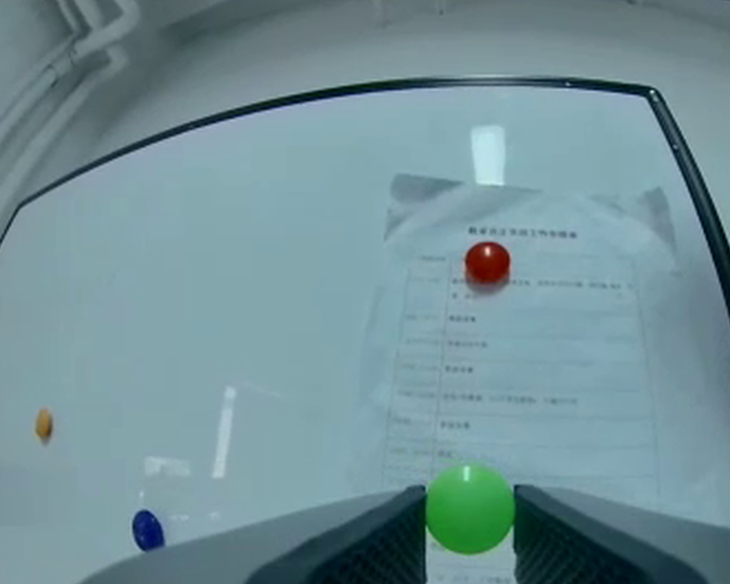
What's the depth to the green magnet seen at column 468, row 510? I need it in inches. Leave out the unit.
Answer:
3.6
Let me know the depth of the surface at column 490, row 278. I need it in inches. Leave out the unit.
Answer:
7.8
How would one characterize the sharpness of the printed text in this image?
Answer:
The printed text is blurry and mostly illegible.
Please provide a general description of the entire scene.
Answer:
A white board with a dark frame is mounted on a pale wall, with pipes visible at the upper left. A printed sheet is attached to the right side of the board, and several colored round magnets are on or in front of it. At the bottom, the dark ribbed fingers of a gripper are positioned on either side of a green round object.
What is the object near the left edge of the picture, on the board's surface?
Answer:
A small orange-yellow magnet
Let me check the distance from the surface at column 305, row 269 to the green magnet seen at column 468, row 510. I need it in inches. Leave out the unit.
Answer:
7.8
